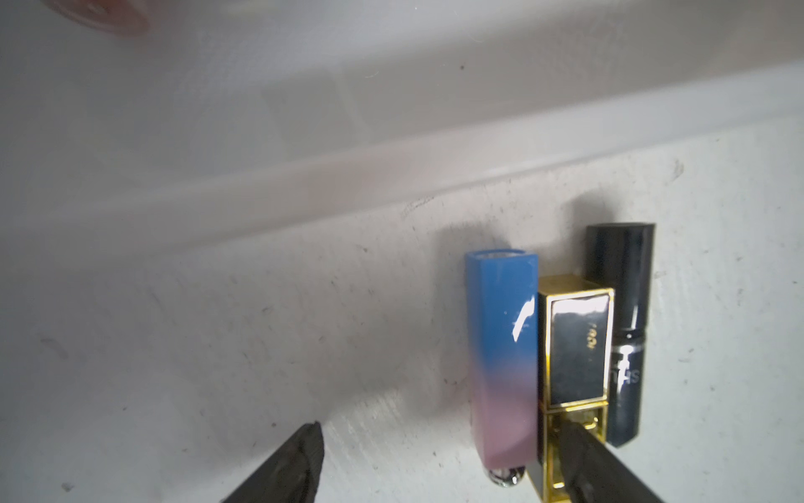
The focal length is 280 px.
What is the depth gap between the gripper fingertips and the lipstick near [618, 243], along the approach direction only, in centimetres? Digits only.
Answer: 2.8
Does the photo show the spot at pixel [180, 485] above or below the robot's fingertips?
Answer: below
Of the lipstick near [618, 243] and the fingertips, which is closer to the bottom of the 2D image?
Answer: the fingertips
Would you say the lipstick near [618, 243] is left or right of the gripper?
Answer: right
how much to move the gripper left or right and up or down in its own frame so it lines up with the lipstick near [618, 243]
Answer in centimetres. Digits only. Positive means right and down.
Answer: 6.6, -5.2
